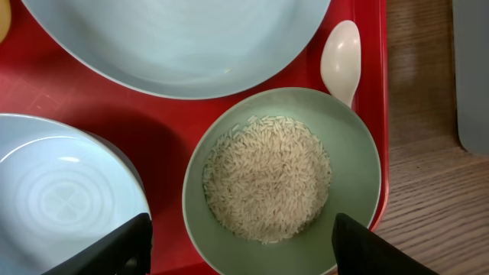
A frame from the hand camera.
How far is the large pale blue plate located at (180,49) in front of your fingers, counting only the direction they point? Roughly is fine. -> 0.10 metres
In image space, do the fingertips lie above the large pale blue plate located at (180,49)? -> no
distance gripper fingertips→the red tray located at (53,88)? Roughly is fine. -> 0.14 metres
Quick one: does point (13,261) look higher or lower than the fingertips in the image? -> lower
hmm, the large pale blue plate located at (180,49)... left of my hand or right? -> left
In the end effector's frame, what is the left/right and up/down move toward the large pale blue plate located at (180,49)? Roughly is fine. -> 0.04 metres to the left; 0.05 metres up
